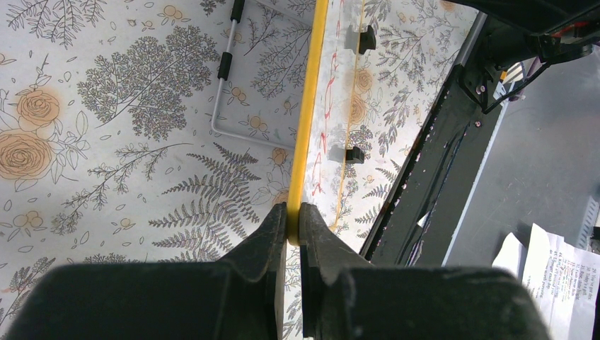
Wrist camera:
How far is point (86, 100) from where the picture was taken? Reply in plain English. Its depth is about 259mm.
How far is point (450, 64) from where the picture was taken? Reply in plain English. Its depth is about 466mm.
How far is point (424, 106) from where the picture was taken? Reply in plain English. Its depth is about 438mm.
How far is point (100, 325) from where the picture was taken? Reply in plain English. Its depth is about 31mm.
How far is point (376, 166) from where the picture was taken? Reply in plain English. Its depth is about 396mm.
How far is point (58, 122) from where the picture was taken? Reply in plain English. Its depth is about 250mm.
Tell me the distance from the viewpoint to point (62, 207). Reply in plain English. I'd say 250mm.
